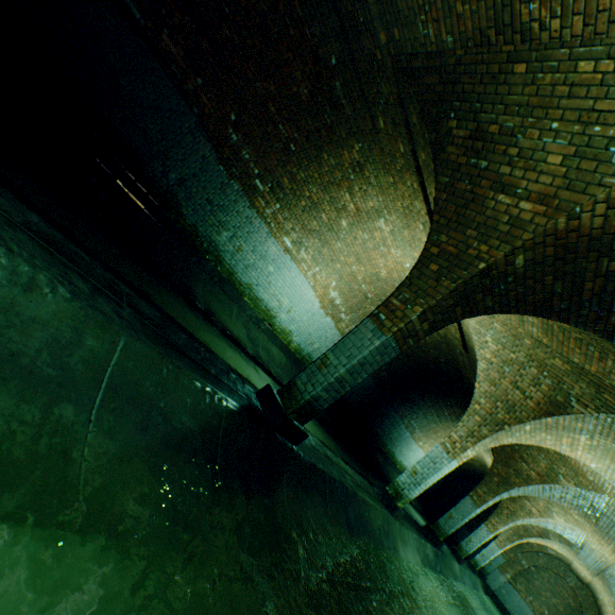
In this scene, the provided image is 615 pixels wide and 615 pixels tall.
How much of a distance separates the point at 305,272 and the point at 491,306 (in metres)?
5.60

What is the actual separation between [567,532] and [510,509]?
2071 mm

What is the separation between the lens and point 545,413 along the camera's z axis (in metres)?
6.75

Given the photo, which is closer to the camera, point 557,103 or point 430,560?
point 557,103

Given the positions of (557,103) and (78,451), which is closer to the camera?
(78,451)

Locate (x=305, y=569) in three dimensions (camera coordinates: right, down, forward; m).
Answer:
(-0.02, 2.53, 3.24)

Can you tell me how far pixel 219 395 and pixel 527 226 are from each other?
364cm

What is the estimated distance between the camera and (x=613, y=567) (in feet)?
39.5

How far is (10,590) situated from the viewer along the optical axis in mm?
1318

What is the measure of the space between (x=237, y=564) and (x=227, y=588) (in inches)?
6.3

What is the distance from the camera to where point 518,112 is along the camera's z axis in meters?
3.61

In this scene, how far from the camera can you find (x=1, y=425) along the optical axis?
1.58 metres

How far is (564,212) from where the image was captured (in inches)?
133

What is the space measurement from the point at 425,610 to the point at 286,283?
25.1 feet

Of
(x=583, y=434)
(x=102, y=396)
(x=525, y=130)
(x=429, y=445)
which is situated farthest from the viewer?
(x=429, y=445)

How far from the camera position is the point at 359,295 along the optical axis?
1055 cm

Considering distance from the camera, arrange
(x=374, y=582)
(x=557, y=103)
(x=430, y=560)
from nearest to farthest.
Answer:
(x=557, y=103) → (x=374, y=582) → (x=430, y=560)

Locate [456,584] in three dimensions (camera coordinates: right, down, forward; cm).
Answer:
(496, 928, 1132)

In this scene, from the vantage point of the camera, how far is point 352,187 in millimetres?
7796

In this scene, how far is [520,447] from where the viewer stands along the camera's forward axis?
1056cm

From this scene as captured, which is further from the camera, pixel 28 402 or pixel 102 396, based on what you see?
pixel 102 396

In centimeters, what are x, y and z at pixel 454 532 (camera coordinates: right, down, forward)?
(984, 1518, 2285)

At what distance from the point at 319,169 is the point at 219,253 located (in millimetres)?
2986
